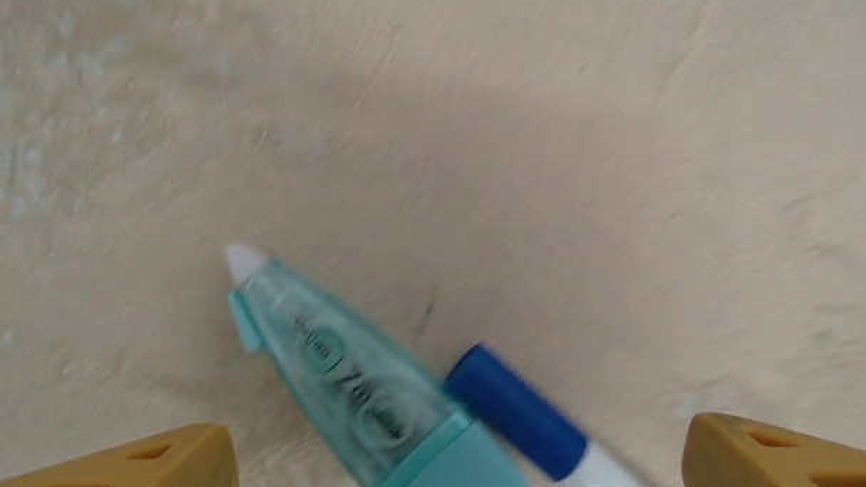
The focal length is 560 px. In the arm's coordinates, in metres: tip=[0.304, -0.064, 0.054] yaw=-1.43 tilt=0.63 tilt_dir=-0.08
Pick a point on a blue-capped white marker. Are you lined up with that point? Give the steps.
Blue-capped white marker: pixel (520, 412)
Where the gripper would land if lowered vertically: (445, 429)
Offset right in the picture: about 0.016 m
Offset up in the picture: about 0.002 m
Picture right, in the arm's axes = (cos(yaw), sin(yaw)) = (cos(-1.43), sin(-1.43)) = (0.140, -0.990)
Picture up, in the arm's axes = (-sin(yaw), cos(yaw)) = (0.990, 0.140)
Move = offset right * picture right + offset up * picture up = 0.016 * (0.140, -0.990) + 0.002 * (0.990, 0.140) = (0.004, -0.016) m
Target = tip + move = (0.304, -0.064) + (0.004, -0.016) = (0.308, -0.080) m
Distance to move = sqrt(0.004^2 + (-0.016)^2) = 0.016 m
Lined up (within 0.02 m)? 0.016 < 0.02, so yes
